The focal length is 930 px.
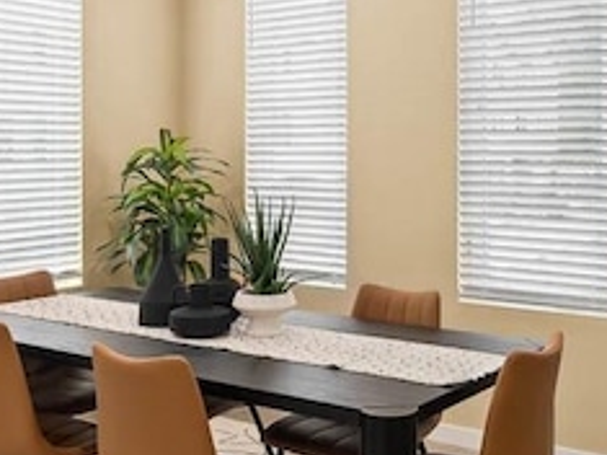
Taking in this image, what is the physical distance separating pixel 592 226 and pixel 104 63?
255cm

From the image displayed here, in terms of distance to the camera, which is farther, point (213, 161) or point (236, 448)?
point (213, 161)

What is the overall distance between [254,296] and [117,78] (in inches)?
91.6

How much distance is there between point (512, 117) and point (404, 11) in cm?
74

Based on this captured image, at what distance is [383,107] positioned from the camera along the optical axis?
4.34 metres

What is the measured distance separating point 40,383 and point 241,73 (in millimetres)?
2115

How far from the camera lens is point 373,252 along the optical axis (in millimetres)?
4449

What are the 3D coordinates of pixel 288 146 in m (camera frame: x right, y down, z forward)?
(-0.08, -0.42, 4.74)

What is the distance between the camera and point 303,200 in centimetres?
470

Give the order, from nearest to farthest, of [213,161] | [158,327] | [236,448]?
[158,327]
[236,448]
[213,161]

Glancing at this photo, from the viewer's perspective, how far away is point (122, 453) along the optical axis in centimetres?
230

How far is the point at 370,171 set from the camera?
4413 mm

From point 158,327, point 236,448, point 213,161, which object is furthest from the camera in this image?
point 213,161

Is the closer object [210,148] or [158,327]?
[158,327]

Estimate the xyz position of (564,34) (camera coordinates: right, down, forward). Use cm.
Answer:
(110, -81, 379)

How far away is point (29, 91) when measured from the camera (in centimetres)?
443

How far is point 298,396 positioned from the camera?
2.24 m

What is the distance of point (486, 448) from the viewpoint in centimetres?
222

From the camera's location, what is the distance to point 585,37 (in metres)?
3.73

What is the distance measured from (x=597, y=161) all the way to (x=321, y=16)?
5.18ft

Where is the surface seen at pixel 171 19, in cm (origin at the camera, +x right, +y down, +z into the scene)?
(-73, -116, 508)

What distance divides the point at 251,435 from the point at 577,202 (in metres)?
1.85
